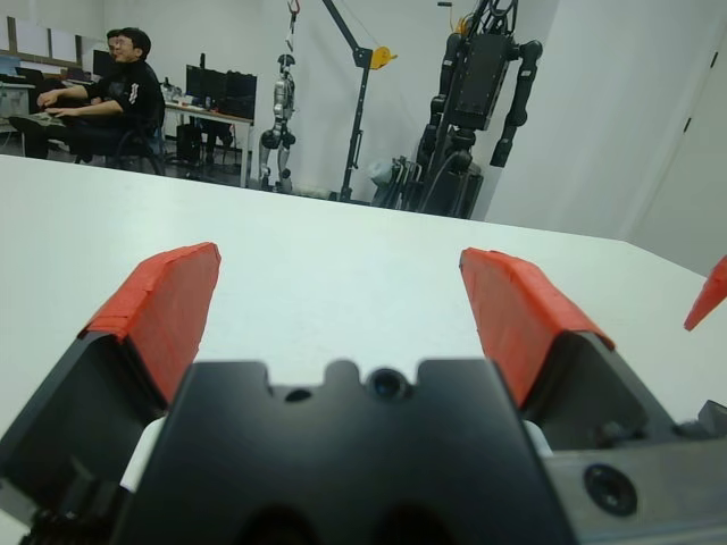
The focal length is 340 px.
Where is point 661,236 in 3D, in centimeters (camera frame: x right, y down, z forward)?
(242.4, -37.1, 254.8)

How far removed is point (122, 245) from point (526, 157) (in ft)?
9.54

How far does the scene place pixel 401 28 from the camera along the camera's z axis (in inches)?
106.54

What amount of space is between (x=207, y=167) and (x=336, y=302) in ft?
11.21

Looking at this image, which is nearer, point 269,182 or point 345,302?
point 345,302

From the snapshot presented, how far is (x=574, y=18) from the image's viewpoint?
2.23m

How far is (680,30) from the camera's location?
2197 millimetres

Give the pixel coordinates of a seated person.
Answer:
(115, 80)

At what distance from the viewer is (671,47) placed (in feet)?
7.36

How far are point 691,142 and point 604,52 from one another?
3.039 ft

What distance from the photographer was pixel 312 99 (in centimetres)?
285.9

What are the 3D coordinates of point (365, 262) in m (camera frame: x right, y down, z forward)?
(0.030, -0.029, 0.434)

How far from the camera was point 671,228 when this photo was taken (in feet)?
8.12

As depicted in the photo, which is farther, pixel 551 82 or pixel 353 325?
pixel 551 82

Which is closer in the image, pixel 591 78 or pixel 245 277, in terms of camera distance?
pixel 245 277

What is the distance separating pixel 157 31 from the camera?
3.13m

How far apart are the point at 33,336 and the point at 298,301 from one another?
7.38 inches

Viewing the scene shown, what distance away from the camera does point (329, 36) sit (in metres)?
2.69
